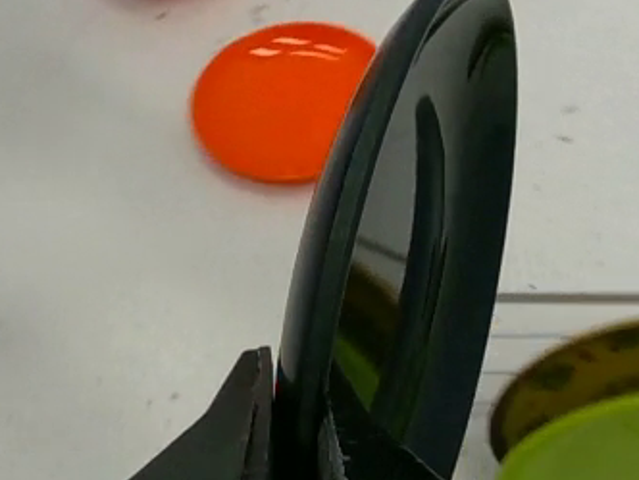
### Camera-to-pixel (605, 201) range? Tell me briefly.
The depth is 49.7cm.

### Range to pixel (158, 382)? Tell me briefly.
Its depth is about 45.7cm.

### Depth order question: does pixel (401, 241) come after pixel (516, 401) going away from the camera? (yes/no)
No

### Tell me how far into the scene pixel (191, 290) sits, measured from the camera. Tell me briefly.
The depth is 49.0cm.

### Pick the farther one: pixel (393, 209) or pixel (66, 116). Tell me briefly.
Pixel (66, 116) is the farther one.

### distance pixel (605, 201) and pixel (191, 290)
Tell me briefly.
That's roughly 27.5cm.

### Length of the straight line joining pixel (158, 382) and pixel (66, 116)? Tell me briefly.
About 24.1cm.

### Find the real distance, not the image one, between pixel (401, 241) and pixel (393, 209). Tell me briefly.
That's roughly 1.2cm.

